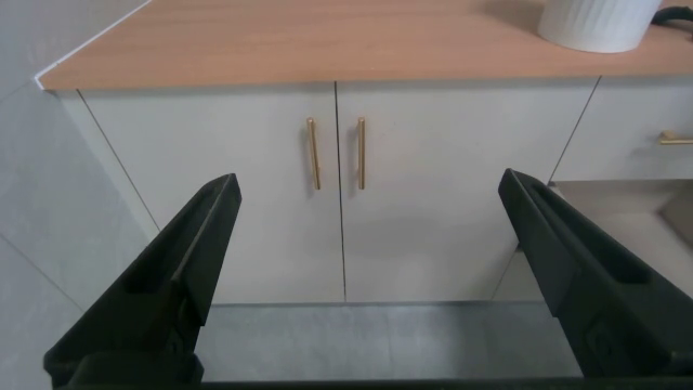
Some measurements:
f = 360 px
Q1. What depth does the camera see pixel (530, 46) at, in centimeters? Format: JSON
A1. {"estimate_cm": 59.5}

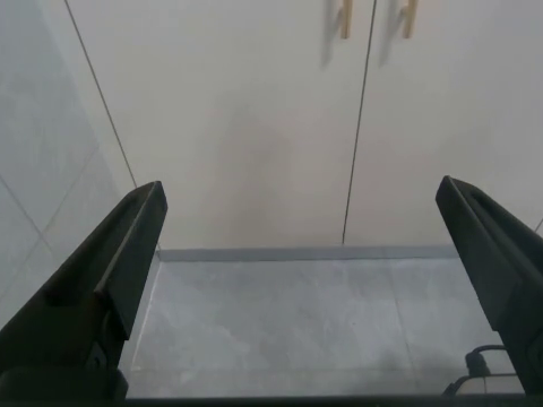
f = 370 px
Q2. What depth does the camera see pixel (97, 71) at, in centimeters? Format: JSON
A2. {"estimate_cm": 53.8}

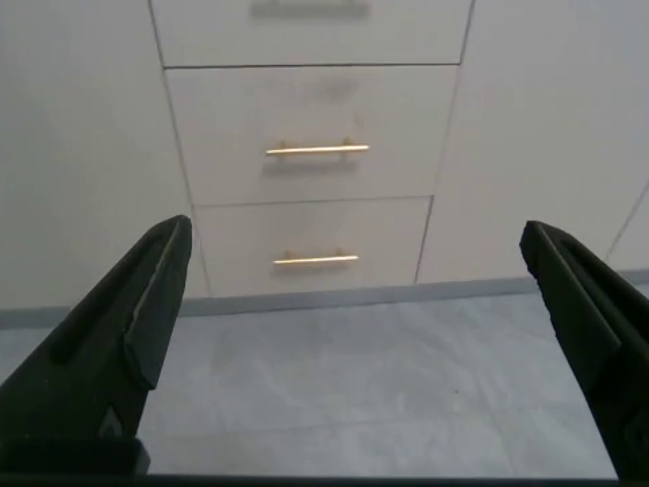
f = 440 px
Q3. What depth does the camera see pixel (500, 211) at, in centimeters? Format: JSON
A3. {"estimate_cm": 87.2}

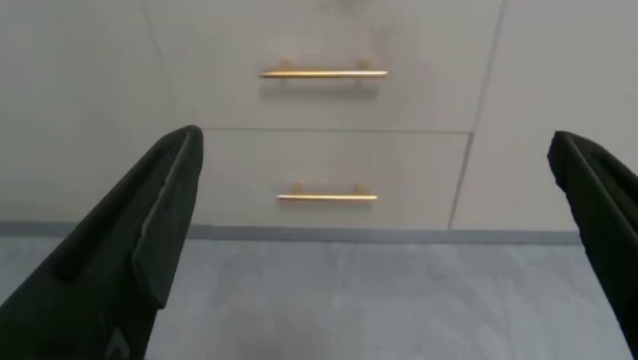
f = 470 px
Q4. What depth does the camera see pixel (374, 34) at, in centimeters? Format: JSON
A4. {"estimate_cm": 56.7}

